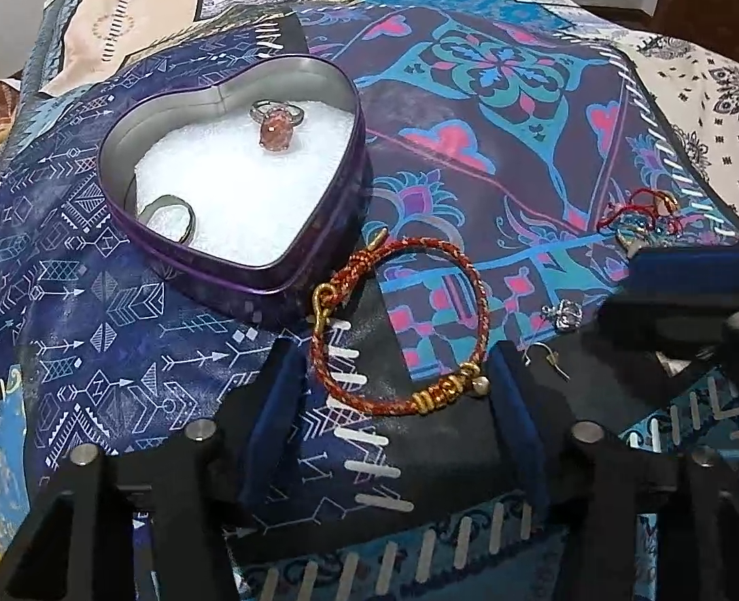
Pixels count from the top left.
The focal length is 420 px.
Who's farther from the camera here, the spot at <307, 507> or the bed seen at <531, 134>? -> the bed seen at <531, 134>
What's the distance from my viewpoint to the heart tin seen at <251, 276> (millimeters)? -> 108 millimeters
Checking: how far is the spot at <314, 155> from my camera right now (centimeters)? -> 13.2 centimeters
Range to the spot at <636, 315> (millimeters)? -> 110 millimeters
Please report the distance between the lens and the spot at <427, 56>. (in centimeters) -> 17.9 centimeters
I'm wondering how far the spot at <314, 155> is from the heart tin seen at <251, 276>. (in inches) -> 2.0 inches
